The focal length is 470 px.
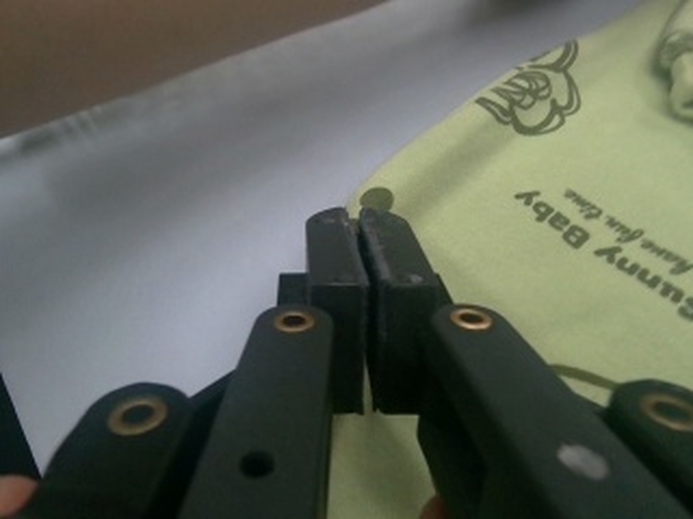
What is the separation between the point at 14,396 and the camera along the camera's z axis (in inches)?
5.02

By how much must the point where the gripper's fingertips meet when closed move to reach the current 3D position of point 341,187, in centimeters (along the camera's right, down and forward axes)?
(-0.4, -3.0, 4.2)

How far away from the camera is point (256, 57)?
0.663 feet

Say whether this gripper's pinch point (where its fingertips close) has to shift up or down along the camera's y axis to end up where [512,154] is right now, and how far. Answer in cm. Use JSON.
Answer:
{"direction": "up", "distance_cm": 3.9}

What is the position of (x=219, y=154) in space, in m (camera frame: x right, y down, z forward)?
(-0.047, -0.039, 0.170)

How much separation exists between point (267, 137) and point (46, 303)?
0.306 feet

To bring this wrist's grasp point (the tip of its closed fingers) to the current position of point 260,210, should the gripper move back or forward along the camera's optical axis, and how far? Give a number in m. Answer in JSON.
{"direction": "forward", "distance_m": 0.041}

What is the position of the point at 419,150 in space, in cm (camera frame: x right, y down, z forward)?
(2.2, -3.4, 14.9)

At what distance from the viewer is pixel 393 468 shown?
87 millimetres

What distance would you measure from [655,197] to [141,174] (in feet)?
0.542

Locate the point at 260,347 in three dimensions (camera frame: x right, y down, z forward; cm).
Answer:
(-1.3, 1.3, 6.8)

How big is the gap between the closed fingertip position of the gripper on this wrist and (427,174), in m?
0.050

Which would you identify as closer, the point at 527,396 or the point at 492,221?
the point at 527,396

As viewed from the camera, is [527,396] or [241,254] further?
[241,254]

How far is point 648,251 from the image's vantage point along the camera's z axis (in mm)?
125

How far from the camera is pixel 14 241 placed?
0.159 meters

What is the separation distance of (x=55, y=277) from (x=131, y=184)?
0.042m

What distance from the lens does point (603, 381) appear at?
0.351 ft

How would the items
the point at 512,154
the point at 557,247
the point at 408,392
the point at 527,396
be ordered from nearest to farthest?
the point at 527,396 < the point at 408,392 < the point at 557,247 < the point at 512,154

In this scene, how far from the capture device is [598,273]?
0.124 metres

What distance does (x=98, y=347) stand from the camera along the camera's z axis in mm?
133

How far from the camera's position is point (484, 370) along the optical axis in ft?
0.208

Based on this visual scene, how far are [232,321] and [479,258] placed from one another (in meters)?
0.071

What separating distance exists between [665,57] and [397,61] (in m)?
0.090

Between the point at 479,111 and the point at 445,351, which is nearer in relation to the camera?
the point at 445,351

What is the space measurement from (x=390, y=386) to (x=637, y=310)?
0.072 meters

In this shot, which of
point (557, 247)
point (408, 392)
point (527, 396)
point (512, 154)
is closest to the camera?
point (527, 396)
